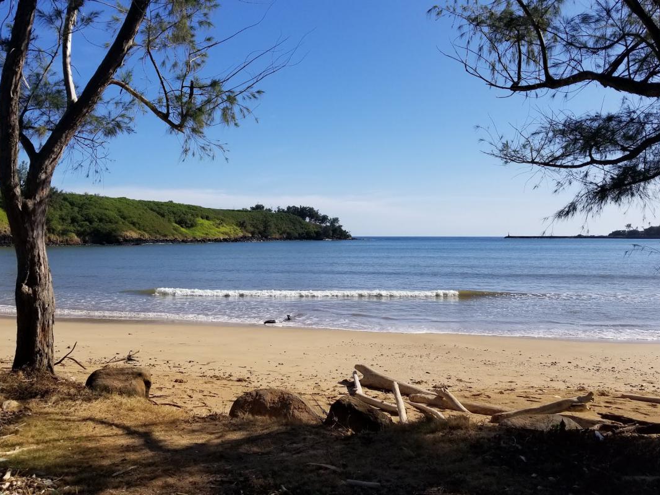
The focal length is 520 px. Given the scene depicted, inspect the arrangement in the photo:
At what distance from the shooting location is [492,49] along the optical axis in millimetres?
4797

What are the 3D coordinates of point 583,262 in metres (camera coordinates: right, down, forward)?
(23.43, 1.41, 47.16)

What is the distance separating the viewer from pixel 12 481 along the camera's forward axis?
330 centimetres

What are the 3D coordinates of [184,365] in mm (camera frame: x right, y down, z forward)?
(-2604, 2109, 9387)

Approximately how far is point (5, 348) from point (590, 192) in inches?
444

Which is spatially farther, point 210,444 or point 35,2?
point 35,2

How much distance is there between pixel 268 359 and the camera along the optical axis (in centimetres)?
1002

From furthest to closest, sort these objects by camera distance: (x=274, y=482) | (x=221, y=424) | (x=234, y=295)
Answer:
(x=234, y=295) > (x=221, y=424) > (x=274, y=482)

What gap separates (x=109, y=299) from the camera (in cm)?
2163

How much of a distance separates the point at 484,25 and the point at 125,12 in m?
4.23

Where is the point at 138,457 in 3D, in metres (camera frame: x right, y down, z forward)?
(-1.39, 1.53, 3.83)

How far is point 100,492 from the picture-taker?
320cm

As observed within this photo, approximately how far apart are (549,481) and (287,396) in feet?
8.74

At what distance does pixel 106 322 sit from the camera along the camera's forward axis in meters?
15.5

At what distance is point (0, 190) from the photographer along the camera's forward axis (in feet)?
18.4

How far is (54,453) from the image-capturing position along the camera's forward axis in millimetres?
3851

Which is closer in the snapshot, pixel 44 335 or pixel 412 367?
pixel 44 335

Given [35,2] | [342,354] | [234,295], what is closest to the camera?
[35,2]

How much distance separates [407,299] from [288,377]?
14437mm

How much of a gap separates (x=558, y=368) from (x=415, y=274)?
27814 mm

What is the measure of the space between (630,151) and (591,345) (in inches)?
349

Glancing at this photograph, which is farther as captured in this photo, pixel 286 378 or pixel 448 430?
pixel 286 378

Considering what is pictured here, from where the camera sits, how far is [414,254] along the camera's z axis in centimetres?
7007
